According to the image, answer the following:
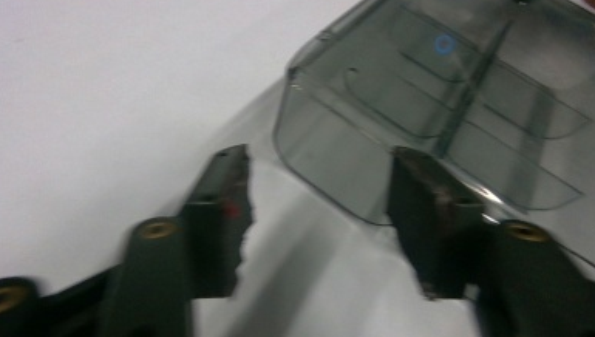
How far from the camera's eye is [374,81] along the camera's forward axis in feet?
0.629

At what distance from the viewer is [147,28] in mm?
173

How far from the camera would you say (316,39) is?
0.197m

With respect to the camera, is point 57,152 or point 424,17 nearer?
point 57,152

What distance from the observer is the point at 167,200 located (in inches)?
5.08

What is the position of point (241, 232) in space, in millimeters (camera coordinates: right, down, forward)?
(-14, 16, 86)

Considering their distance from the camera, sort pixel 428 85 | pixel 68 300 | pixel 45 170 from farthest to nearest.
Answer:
1. pixel 428 85
2. pixel 45 170
3. pixel 68 300

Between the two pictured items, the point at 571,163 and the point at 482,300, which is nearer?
the point at 482,300

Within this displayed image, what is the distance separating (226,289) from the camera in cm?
7.7

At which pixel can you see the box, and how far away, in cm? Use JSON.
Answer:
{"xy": [441, 108], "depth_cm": 19.3}

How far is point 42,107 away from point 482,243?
16.5 cm

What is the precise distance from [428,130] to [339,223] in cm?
7.9

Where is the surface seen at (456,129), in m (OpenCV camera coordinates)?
(0.088, -0.022, 0.187)

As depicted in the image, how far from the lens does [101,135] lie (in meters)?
0.136

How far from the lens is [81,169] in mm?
127

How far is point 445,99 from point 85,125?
18.7 cm

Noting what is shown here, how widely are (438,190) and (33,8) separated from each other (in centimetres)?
20.4

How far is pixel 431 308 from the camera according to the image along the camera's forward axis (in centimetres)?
13.2
